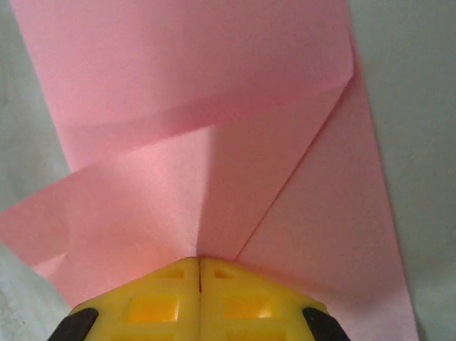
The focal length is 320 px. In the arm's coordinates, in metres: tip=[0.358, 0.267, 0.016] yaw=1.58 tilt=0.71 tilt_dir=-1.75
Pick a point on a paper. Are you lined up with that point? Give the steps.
Paper: pixel (180, 52)
Going straight down, the gripper lands at: (207, 267)
Offset right in the image ≈ -0.008 m
Offset up in the image ≈ 0.062 m
Image right, in the arm's axes = (cos(yaw), sin(yaw)) = (cos(1.58), sin(1.58)) = (-0.009, 1.000)
Image up, in the arm's axes = (-sin(yaw), cos(yaw)) = (-1.000, -0.009)
Move = offset right × image right + offset up × image up = -0.008 × (-0.009, 1.000) + 0.062 × (-1.000, -0.009) = (-0.062, -0.009) m
Target = tip + move = (0.358, 0.267) + (-0.062, -0.009) = (0.296, 0.258) m
Distance to move = √((-0.062)² + (-0.009)²) = 0.063 m
Lined up (within 0.02 m)? 0.063 ≥ 0.02, so no
